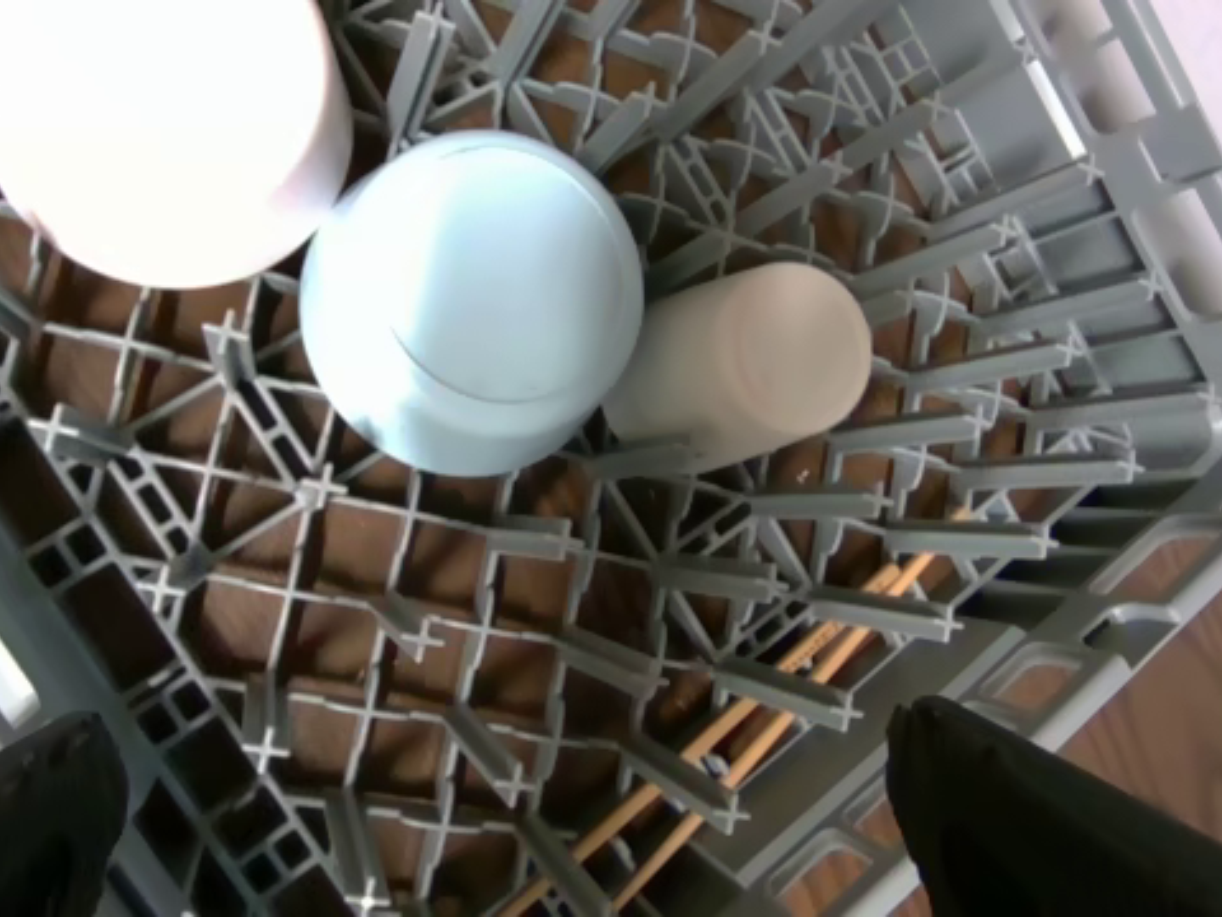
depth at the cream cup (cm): 26.5
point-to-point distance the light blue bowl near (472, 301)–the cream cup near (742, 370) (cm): 8.9
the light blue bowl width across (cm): 10.0
